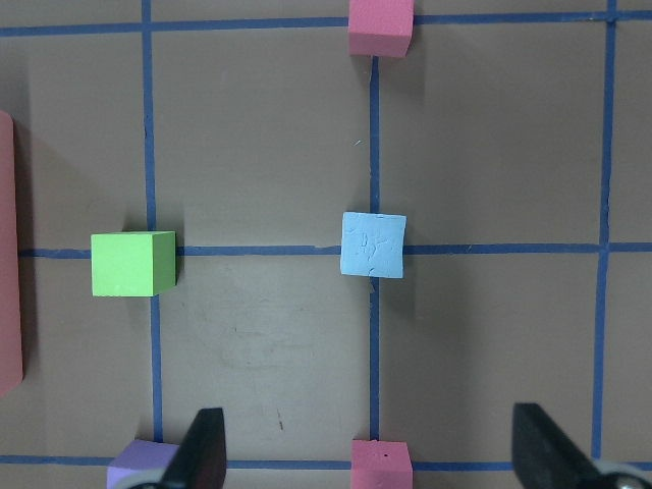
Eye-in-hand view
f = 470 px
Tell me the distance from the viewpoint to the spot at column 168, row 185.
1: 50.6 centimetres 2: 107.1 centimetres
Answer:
1
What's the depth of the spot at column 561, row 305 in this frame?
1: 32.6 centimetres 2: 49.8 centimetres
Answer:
2
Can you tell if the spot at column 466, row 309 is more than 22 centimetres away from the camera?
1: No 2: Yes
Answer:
2
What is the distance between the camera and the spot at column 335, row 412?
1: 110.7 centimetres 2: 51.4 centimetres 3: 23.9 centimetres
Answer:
2
